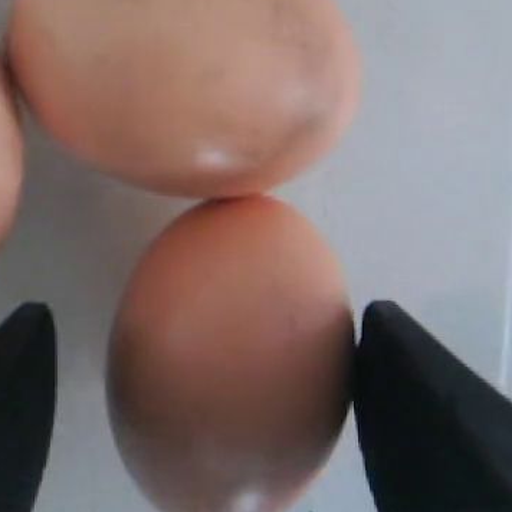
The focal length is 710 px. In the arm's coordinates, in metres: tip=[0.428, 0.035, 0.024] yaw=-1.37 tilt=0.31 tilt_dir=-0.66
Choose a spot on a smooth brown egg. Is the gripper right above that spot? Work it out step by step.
Smooth brown egg: at (180, 56)
Where the gripper would land: (209, 352)
Offset right in the picture ≈ -0.009 m
Offset up in the picture ≈ 0.050 m
Picture right, in the arm's axes = (cos(yaw), sin(yaw)) = (cos(-1.37), sin(-1.37)) = (0.199, -0.980)
Picture up, in the arm's axes = (-sin(yaw), cos(yaw)) = (0.980, 0.199)
Move = offset right × picture right + offset up × picture up = -0.009 × (0.199, -0.980) + 0.050 × (0.980, 0.199) = (0.047, 0.019) m
New position = tip + move = (0.428, 0.035) + (0.047, 0.019) = (0.475, 0.054) m
Distance to move = √(0.047² + 0.019²) = 0.051 m
Lined up (within 0.02 m)? 0.051 ≥ 0.02, so no
